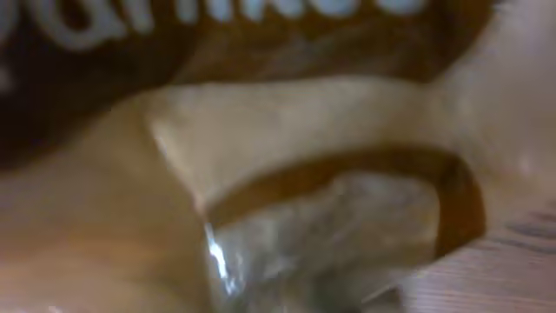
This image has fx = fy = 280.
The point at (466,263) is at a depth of 9.8 cm.
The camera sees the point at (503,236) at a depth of 9.2 cm.
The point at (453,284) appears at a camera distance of 10.3 cm.
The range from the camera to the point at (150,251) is 10.0 cm.
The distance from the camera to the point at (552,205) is 8.6 cm.
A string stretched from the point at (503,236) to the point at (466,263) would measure 1.5 cm.
